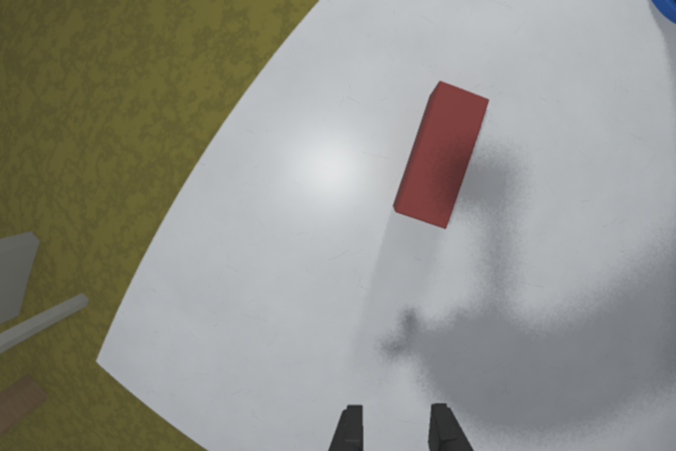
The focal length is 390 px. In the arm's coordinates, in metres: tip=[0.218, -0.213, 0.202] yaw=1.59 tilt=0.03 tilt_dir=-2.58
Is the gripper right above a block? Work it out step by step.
Block: at (440, 155)
Spot straight below the gripper: (386, 289)
Offset right in the picture ≈ 0.034 m
Offset up in the picture ≈ 0.107 m
Picture right, in the arm's axes = (cos(yaw), sin(yaw)) = (cos(1.59), sin(1.59)) = (-0.019, 1.000)
Picture up, in the arm's axes = (-sin(yaw), cos(yaw)) = (-1.000, -0.019)
Move = offset right × picture right + offset up × picture up = 0.034 × (-0.019, 1.000) + 0.107 × (-1.000, -0.019) = (-0.108, 0.032) m
New position = tip + move = (0.218, -0.213) + (-0.108, 0.032) = (0.110, -0.181) m
Length of the move = √((-0.108)² + 0.032²) = 0.113 m
Lined up (within 0.02 m)? 0.113 ≥ 0.02, so no
